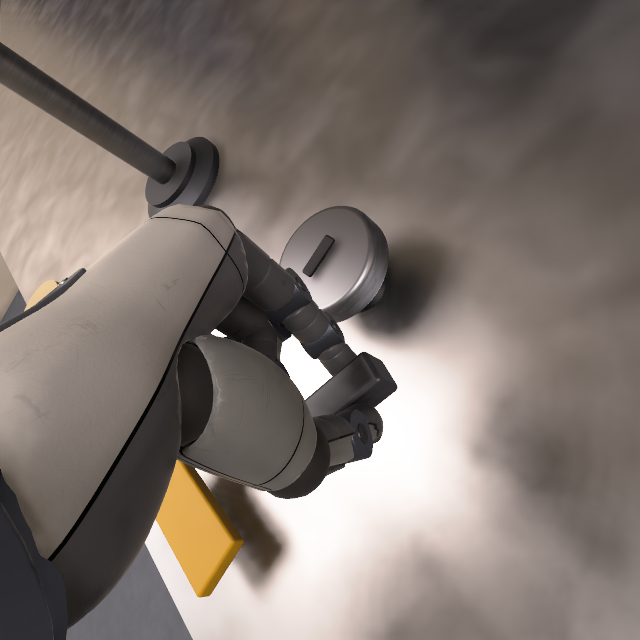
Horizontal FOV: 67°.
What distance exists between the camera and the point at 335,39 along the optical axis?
1.359 feet

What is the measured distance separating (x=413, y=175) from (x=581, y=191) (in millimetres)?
104

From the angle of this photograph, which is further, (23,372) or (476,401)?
(476,401)

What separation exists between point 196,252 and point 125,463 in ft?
0.183

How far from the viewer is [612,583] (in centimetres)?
18.8

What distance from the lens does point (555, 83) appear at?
0.273m

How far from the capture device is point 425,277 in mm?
283

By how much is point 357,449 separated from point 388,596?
12.7 centimetres

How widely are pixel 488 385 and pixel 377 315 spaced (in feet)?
0.267

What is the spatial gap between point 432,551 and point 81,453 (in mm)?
206

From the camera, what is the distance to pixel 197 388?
0.315 feet

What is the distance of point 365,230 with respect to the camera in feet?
0.862

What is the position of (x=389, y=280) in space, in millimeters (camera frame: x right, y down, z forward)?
(43, -25, 298)

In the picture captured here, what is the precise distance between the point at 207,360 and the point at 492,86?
0.931 feet

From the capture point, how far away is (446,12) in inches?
13.54

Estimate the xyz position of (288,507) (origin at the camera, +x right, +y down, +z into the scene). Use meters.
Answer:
(-0.019, 0.113, 0.289)

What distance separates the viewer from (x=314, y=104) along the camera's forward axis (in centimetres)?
40.2

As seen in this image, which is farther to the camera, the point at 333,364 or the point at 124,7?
the point at 124,7

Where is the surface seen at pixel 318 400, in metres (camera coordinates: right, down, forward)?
(-0.001, 0.033, 0.194)

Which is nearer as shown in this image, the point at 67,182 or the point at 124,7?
the point at 67,182

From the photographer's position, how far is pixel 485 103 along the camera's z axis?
29.8 cm

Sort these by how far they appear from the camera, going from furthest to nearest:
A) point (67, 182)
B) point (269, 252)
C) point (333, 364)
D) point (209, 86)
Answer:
1. point (67, 182)
2. point (209, 86)
3. point (269, 252)
4. point (333, 364)

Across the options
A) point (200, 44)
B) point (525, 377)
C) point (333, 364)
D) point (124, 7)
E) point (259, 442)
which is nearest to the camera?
point (259, 442)
